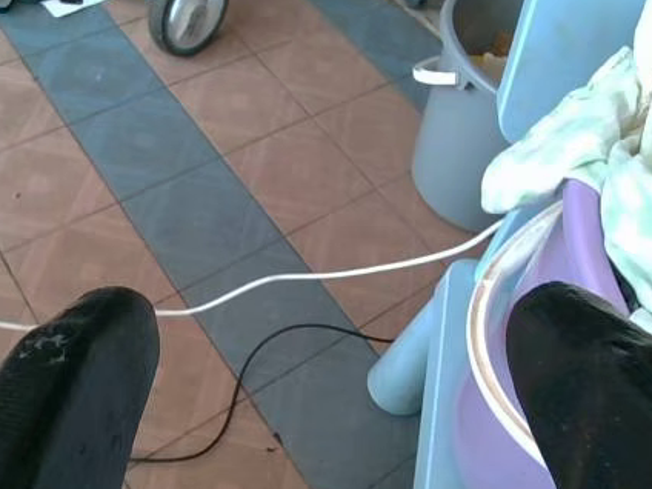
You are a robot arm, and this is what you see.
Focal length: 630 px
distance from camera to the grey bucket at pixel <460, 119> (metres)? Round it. About 0.92 m from the camera.
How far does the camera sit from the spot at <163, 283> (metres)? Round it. 0.93 m or so.
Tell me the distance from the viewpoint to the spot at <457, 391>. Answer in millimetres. Somewhere near 576 mm.
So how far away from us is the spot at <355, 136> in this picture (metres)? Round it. 1.13 m from the camera.
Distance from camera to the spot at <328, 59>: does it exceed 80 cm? Yes.
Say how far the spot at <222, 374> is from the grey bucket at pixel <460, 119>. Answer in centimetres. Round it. Roughly 50 cm.
